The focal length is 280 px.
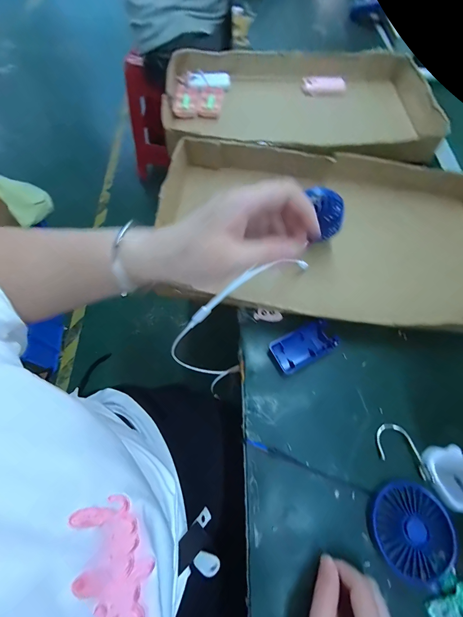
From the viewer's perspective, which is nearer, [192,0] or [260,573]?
[260,573]

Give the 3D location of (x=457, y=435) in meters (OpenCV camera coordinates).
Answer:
(0.286, 0.161, 0.359)

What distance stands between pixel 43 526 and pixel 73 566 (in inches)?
1.41

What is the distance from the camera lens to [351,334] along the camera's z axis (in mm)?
410

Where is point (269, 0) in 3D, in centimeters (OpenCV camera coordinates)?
(13.7, -109.5, 101.0)

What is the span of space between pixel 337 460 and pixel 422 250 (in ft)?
1.268

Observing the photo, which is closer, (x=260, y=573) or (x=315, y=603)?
(x=315, y=603)

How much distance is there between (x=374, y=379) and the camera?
38.8cm

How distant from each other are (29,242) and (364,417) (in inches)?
16.86

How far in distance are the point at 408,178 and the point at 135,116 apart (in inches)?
49.83

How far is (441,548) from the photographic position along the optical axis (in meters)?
0.301

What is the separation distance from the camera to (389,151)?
1.630 ft

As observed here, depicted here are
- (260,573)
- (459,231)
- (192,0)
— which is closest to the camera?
(260,573)

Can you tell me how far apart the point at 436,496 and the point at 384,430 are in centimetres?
8.2

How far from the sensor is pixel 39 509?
15.5 cm

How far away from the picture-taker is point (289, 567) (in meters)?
0.300

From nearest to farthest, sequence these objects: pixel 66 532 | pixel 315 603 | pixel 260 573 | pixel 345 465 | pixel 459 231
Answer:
pixel 66 532 < pixel 315 603 < pixel 260 573 < pixel 345 465 < pixel 459 231

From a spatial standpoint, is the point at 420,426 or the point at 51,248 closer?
the point at 51,248

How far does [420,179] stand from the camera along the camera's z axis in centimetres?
48.5

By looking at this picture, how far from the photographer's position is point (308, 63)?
62.5 cm

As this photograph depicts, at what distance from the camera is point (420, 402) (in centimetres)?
38.7

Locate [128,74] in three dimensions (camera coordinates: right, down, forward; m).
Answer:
(-0.392, -0.895, 1.085)

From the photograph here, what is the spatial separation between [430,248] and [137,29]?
1167 millimetres
